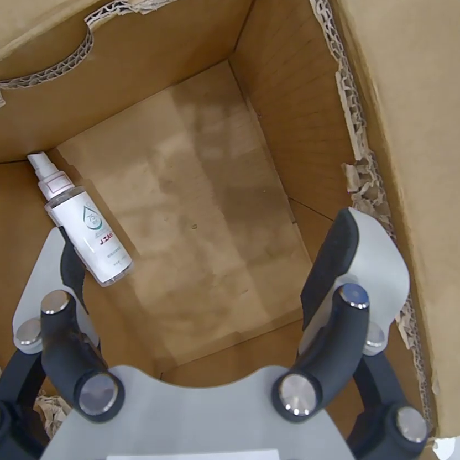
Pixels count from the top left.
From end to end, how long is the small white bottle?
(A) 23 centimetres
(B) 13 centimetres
B
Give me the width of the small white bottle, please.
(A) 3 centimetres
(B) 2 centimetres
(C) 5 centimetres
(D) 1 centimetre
A
